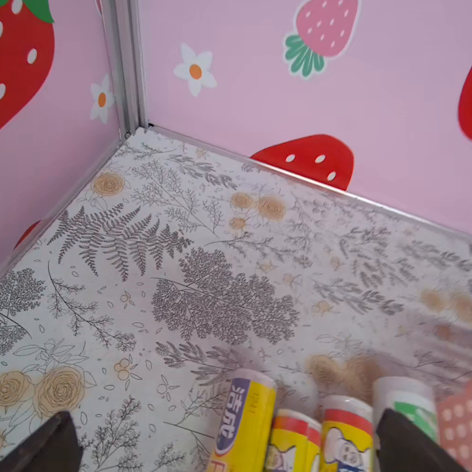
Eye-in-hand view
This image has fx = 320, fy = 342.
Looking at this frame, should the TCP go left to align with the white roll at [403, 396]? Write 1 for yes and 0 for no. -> 0
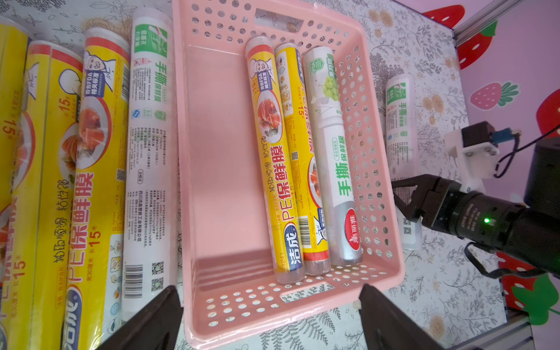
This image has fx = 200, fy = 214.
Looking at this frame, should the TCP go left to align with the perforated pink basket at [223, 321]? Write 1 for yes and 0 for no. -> 1
